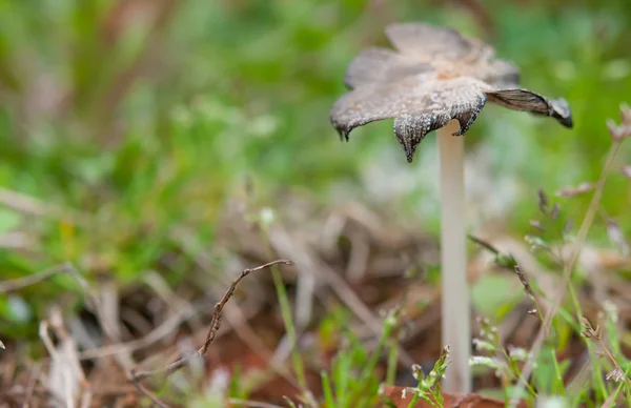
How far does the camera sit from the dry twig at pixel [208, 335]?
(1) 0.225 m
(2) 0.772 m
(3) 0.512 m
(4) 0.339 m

1

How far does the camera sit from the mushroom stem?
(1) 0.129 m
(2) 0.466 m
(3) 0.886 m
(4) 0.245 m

4

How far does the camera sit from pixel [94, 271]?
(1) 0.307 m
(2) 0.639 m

1

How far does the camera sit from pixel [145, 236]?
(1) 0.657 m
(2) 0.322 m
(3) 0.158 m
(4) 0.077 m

2

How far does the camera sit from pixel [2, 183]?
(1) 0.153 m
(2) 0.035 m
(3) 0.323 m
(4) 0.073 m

3

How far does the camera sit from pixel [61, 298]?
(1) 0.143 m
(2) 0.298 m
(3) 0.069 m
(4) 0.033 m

2

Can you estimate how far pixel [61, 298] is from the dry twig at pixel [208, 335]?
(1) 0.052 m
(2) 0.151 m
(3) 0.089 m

3

